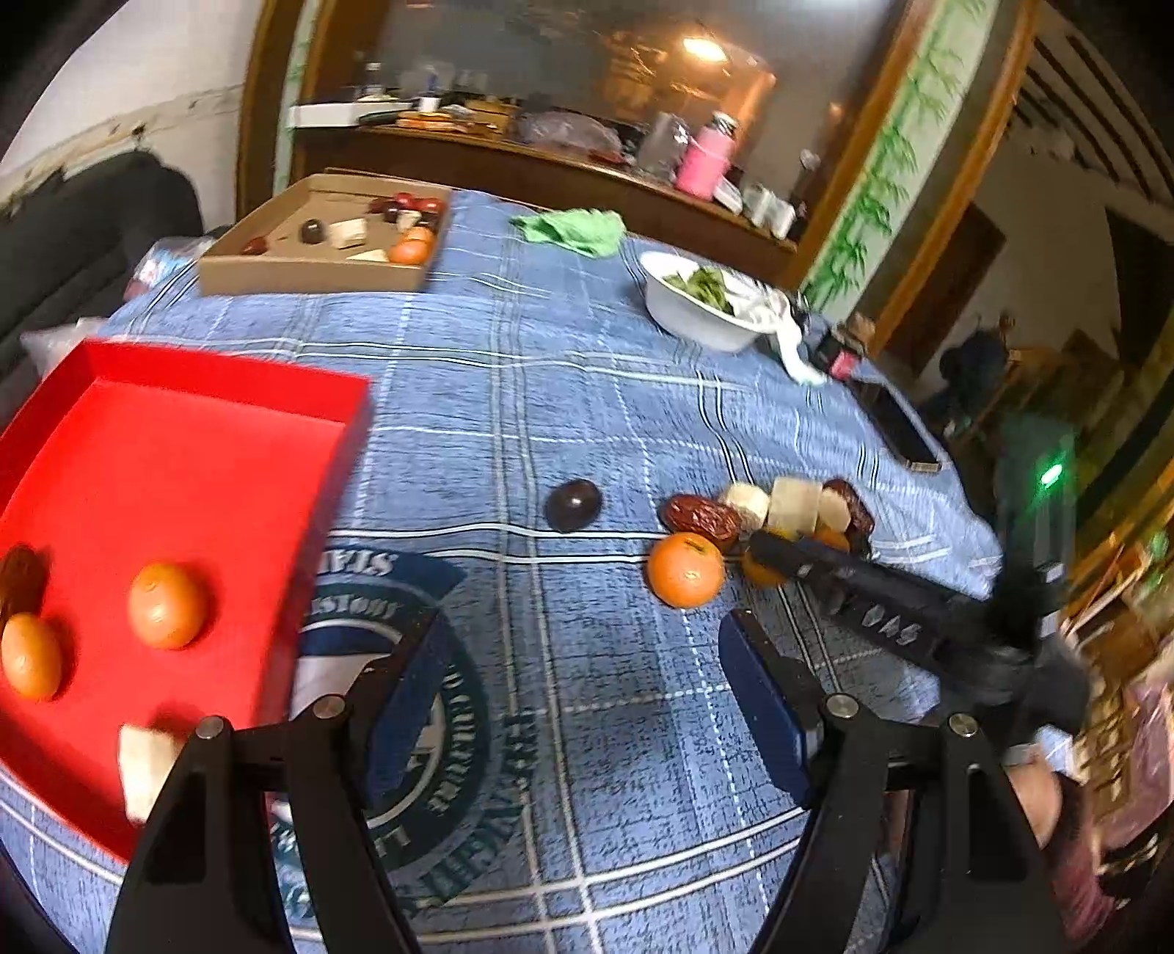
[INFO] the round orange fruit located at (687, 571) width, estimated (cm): 3.6
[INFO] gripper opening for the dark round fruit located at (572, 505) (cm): 2.9
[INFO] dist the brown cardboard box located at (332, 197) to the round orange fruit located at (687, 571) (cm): 61.5
